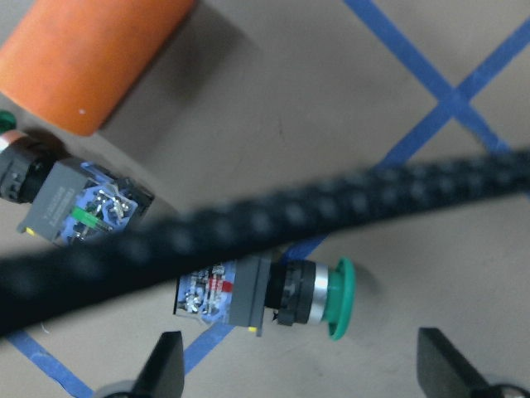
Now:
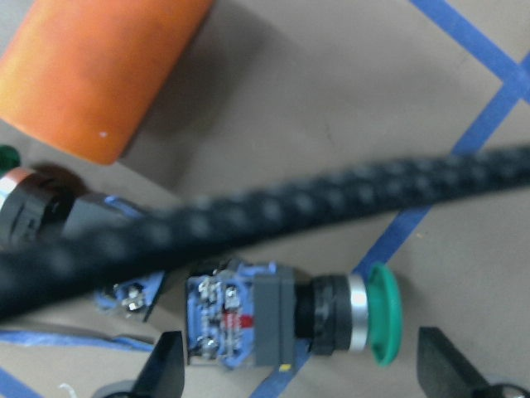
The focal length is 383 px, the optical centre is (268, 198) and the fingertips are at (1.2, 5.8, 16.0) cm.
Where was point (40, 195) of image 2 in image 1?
[27, 155]
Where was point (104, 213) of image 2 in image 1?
[78, 176]
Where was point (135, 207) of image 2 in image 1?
[108, 174]
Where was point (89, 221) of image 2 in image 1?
[65, 183]
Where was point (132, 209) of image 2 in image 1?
[104, 174]
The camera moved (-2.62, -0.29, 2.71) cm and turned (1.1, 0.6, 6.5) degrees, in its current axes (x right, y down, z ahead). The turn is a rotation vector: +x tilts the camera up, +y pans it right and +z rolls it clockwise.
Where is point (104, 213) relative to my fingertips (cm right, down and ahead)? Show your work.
Same point in image 1: (78, 176)
Lens distortion: small
Without the rotation = (78, 176) rotated by (-1.1, -0.6, -6.5) degrees = (72, 205)
Shift in x = 72 - 104 = -32 px
Pixels from centre = 72 - 268 = -196 px
Depth = (focal length × move right - pixels from centre × move ahead) / shift = (383 × (-2.62) - (-196) × 2.71) / (-32) = (-1003.46 - (-531.16)) / (-32) = -472.3 / (-32) = 14.8 cm
Right of the camera = (x - centre x) × depth / focal length = (104 - 268) × 14.8 / 383 = -6.3 cm
Down from the camera = (y - centre y) × depth / focal length = (213 - 198) × 14.8 / 383 = 0.6 cm
From the fingertips = (right, down, depth) - fingertips = (-6.3, 0.6, 14.8) - (1.2, 5.8, 16.0) = (-7.5, -5.2, -1.2) cm
Would the fingertips close on that exact spot? no
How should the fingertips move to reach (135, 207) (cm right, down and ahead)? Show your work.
Same point in image 1: (108, 174)
Lens distortion: small
Without the rotation = (108, 174) rotated by (-1.1, -0.6, -6.5) degrees = (102, 200)
Shift in x = 102 - 135 = -33 px
Pixels from centre = 102 - 268 = -166 px
Depth = (focal length × move right - pixels from centre × move ahead) / shift = (383 × (-2.62) - (-166) × 2.71) / (-33) = (-1003.46 - (-449.86)) / (-33) = -553.6 / (-33) = 16.8 cm
Right of the camera = (x - centre x) × depth / focal length = (135 - 268) × 16.8 / 383 = -5.8 cm
Down from the camera = (y - centre y) × depth / focal length = (207 - 198) × 16.8 / 383 = 0.4 cm
From the fingertips = (right, down, depth) - fingertips = (-5.8, 0.4, 16.8) - (1.2, 5.8, 16.0) = (-7.0, -5.4, 0.8) cm
Would the fingertips close on that exact spot? no
